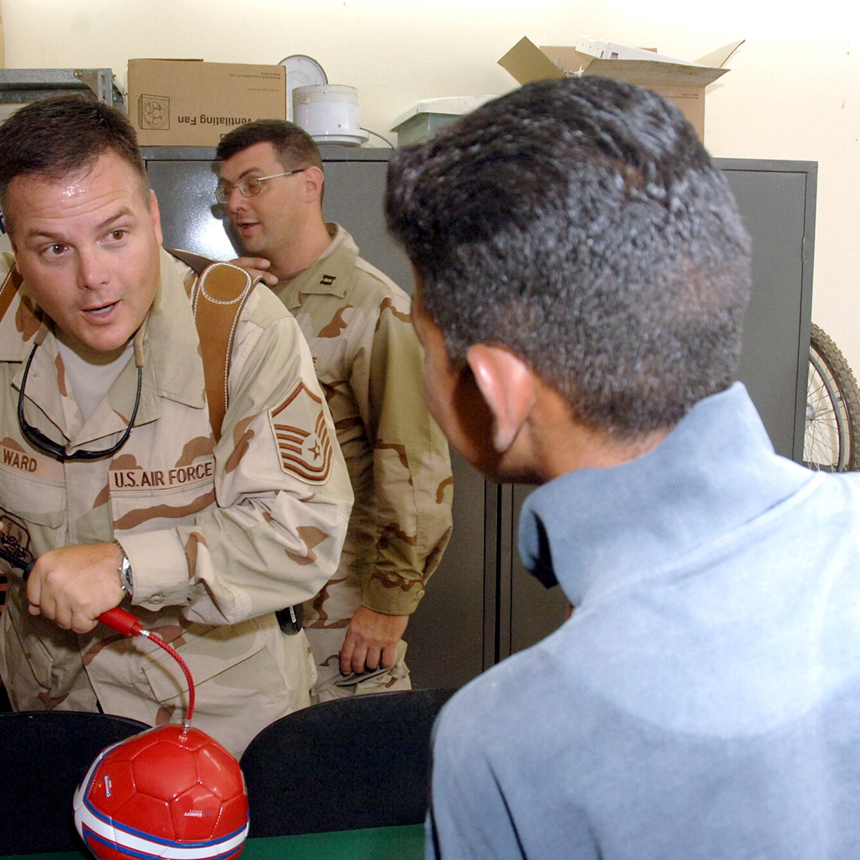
[request] depth of the gray metal cabinet
Give it in m. Just the number.
[reply] 2.04
[request] From this vantage point, how far off is the cardboard box at pixel [625, 70] in m? Just the number.
[reply] 2.02
[request] Which one is less deep in the scene, the shirt collar at pixel [657, 499] or the spot at [202, 427]?
[reply] shirt collar at pixel [657, 499]
[request] I need to know: is the spot at [547, 417] over 1 m from the camera? (Y/N)
[reply] N.
[request] What's the distance from my viewpoint to the spot at [472, 74] in m? Just the number.
[reply] 2.40
[request] Depth reading at the spot at [382, 374] in m? Just the number.
[reply] 1.63
